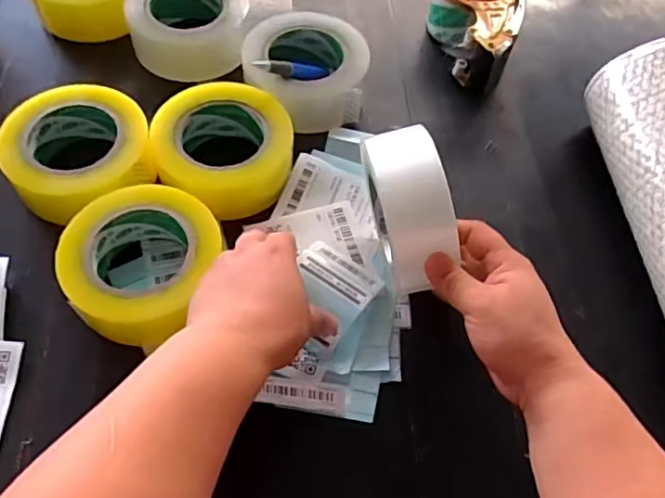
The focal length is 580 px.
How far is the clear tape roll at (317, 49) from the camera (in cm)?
57.7
